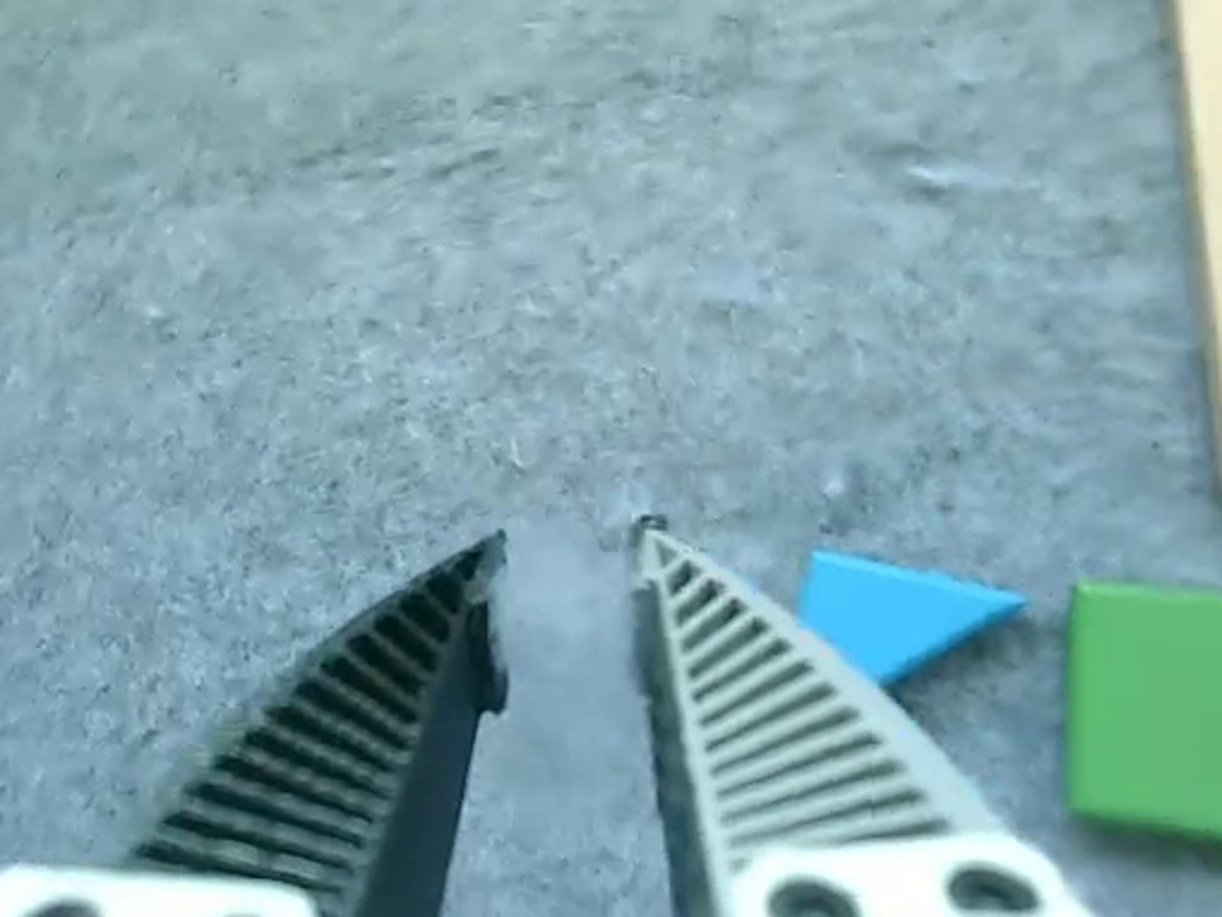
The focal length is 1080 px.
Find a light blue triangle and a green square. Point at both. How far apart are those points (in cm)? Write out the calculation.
Light blue triangle: pixel (906, 610), depth: about 17.4 cm
Green square: pixel (1201, 711), depth: about 15.6 cm
Offset across the image: about 3.8 cm
Depth offset = 17.4 - 15.6 = 1.8 cm
Straight-line distance = sqrt(offset across the image^2 + depth offset^2) = sqrt(3.8^2 + 1.8^2) = 4.2 cm
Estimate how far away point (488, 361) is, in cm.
22.7
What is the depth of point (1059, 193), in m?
0.19
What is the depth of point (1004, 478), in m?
0.18
